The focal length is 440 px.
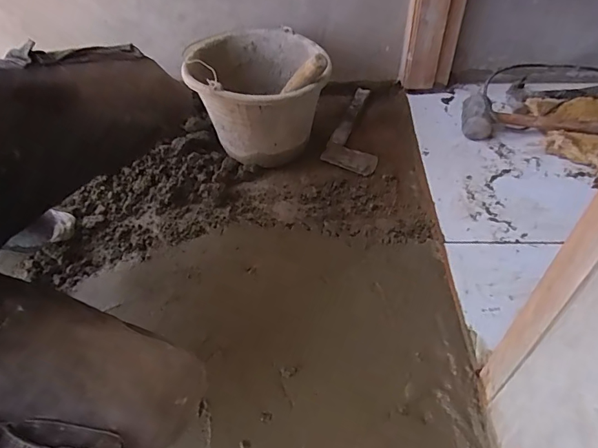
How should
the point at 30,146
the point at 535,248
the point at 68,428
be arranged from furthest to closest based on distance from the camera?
the point at 535,248
the point at 30,146
the point at 68,428

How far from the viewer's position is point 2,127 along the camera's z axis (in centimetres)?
51.1

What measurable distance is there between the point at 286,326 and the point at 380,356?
14.8 centimetres

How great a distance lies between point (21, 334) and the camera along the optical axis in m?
0.42

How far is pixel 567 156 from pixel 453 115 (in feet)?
0.82

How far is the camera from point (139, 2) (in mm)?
996

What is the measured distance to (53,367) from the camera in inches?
16.37

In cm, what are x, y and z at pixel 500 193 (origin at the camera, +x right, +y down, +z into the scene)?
(37.6, -5.6, 81.6)

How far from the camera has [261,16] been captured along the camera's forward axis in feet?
3.17

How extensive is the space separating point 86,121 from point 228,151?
0.40 meters

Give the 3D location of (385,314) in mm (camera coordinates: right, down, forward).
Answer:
(134, 141, 681)

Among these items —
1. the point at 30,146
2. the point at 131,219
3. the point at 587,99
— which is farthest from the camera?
the point at 587,99

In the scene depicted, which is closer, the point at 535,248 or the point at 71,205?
the point at 535,248

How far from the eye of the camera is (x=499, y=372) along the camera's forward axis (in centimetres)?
49.9

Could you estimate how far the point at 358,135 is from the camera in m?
1.07

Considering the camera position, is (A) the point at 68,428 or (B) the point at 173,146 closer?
(A) the point at 68,428

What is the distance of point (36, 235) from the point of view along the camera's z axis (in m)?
0.80

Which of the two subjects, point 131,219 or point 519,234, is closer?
point 519,234

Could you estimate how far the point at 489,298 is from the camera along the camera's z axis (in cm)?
66.6

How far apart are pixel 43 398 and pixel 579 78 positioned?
3.869 feet

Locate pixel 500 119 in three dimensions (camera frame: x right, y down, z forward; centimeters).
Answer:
(41.9, -21.9, 91.4)

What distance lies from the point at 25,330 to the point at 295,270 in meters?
0.42

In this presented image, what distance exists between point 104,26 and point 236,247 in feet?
2.19
